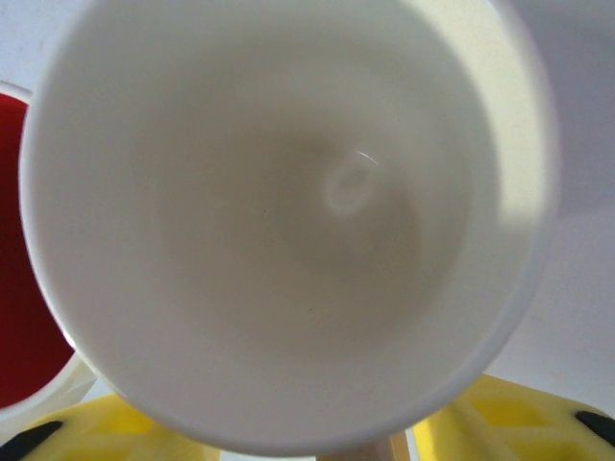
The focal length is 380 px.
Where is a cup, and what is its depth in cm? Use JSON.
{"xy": [286, 201], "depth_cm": 13.5}
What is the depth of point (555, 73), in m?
0.137
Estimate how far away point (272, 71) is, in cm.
9.3
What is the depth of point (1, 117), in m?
0.094
